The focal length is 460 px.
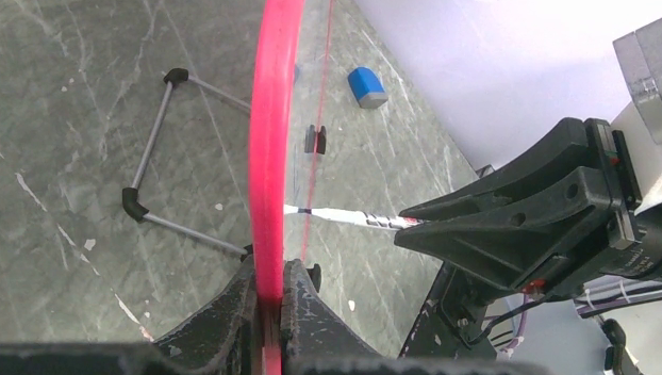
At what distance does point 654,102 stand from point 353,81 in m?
0.43

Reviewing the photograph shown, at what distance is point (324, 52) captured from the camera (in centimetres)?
60.2

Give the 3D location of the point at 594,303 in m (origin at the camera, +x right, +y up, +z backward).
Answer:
(0.459, -0.203, -0.824)

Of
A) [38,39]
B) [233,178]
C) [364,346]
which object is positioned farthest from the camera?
[233,178]

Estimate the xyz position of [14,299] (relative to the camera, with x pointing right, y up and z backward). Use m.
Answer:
(-0.182, -0.064, -0.245)

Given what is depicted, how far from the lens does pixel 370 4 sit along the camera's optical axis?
31.50 inches

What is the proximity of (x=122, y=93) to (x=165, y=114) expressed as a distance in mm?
37

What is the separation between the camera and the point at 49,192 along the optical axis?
0.28 metres

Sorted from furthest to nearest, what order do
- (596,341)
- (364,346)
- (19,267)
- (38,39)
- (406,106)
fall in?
(596,341), (406,106), (38,39), (19,267), (364,346)

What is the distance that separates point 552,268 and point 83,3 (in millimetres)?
400

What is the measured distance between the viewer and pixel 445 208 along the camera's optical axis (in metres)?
0.30

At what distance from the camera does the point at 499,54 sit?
0.75m

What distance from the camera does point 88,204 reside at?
300mm

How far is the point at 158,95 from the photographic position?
384mm

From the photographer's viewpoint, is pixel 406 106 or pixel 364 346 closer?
pixel 364 346

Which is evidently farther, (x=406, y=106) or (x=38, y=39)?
(x=406, y=106)

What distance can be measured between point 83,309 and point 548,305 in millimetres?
711

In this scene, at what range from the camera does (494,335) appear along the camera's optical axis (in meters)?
0.59

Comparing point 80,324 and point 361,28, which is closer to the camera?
point 80,324

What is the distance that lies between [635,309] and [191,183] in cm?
88.3

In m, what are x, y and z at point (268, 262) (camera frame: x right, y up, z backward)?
(-0.014, -0.017, -0.103)

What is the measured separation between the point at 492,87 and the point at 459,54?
0.248 ft

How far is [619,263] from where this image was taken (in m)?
0.26
